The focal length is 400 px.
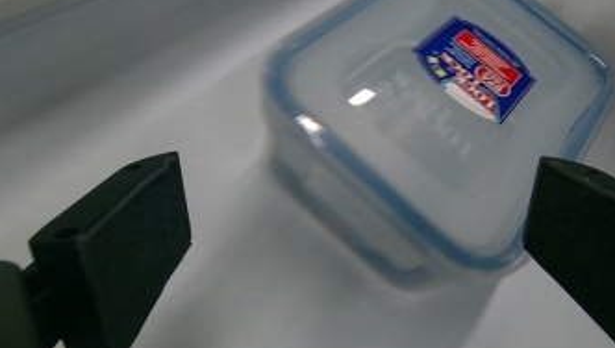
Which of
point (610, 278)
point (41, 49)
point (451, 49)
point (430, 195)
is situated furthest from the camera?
point (41, 49)

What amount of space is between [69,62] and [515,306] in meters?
0.200

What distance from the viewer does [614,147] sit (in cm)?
21.1

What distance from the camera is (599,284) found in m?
0.073

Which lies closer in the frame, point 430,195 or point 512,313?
point 430,195

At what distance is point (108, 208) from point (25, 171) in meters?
0.089

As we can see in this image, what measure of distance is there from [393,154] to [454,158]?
0.74 inches

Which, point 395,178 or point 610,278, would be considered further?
point 395,178

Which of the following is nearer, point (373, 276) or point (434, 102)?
point (434, 102)

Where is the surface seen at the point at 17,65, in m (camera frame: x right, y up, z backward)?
(-0.108, 0.041, -0.157)

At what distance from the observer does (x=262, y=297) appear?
135 millimetres

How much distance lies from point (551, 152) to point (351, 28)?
0.076 metres

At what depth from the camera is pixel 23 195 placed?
0.135m

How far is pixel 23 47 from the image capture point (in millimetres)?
161

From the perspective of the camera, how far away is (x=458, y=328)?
14.3cm

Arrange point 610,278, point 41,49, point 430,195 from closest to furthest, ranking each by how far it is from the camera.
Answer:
point 610,278 → point 430,195 → point 41,49

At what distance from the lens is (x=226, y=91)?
172 mm

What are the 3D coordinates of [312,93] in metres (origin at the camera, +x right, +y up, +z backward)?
(0.002, 0.023, -0.115)

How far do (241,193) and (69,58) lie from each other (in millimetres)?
88

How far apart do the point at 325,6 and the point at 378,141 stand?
0.128 meters

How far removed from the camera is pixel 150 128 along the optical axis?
157mm

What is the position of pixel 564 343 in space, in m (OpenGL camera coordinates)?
(0.101, -0.066, -0.149)

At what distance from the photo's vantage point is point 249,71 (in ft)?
0.590
